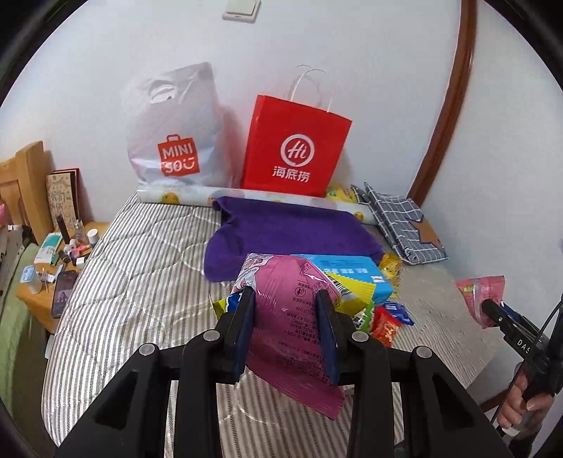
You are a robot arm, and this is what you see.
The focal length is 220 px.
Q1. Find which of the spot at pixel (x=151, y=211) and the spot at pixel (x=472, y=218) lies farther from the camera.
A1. The spot at pixel (x=472, y=218) is the farther one.

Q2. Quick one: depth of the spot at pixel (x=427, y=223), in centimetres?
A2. 65.6 cm, roughly.

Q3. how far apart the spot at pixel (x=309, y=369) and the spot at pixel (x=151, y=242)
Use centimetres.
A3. ~35.5 cm

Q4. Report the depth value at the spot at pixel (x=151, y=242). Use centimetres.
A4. Around 33.5 cm.

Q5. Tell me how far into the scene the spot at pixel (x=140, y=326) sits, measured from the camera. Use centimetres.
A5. Around 21.0 cm.

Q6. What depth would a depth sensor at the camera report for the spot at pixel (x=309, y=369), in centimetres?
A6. About 9.3 cm.

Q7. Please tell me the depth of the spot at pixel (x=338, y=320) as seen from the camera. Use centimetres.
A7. Roughly 8.5 cm from the viewpoint.

